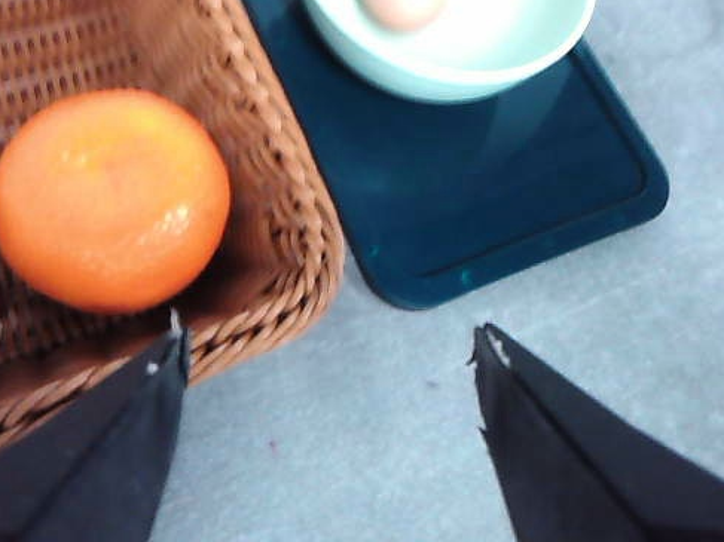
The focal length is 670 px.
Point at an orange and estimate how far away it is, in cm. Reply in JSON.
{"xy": [113, 189], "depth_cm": 21.0}
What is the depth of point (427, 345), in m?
0.289
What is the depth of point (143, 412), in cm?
10.0
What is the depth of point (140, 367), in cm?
10.9
